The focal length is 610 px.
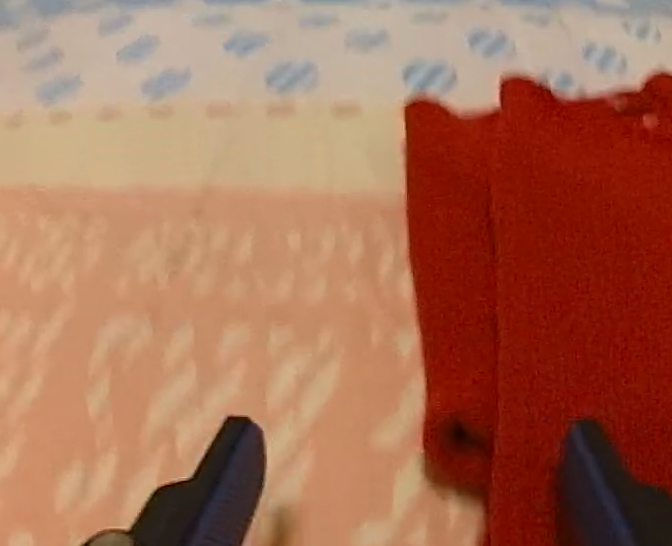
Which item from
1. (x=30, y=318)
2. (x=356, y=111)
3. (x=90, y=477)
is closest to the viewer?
(x=90, y=477)

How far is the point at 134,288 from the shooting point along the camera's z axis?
8.56 inches

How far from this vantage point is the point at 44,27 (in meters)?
0.42

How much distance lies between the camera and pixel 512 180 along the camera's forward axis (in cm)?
21.0

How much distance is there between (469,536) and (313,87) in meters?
0.24

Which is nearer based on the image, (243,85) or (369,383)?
(369,383)

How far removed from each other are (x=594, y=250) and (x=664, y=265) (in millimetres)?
27

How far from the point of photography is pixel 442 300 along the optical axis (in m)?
0.19

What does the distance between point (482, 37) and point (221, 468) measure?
1.070 feet

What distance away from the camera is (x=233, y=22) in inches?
15.14

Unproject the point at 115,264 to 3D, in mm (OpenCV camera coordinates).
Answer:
(-87, -3, 227)

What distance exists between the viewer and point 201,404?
0.592 ft

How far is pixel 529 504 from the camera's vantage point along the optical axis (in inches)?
5.06

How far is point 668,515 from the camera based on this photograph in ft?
0.26

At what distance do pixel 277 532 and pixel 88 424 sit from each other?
72 millimetres

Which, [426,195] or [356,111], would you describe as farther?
[356,111]

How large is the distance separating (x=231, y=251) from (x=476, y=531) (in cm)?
13.5

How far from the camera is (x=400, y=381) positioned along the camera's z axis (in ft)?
0.60

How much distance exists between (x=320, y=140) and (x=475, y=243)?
0.11m

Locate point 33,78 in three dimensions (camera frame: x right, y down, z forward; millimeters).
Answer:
(-204, -128, 354)

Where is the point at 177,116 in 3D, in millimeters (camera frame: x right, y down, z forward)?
(-84, -81, 302)

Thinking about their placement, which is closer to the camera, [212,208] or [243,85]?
[212,208]

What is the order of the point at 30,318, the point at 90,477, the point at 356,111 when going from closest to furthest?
the point at 90,477
the point at 30,318
the point at 356,111
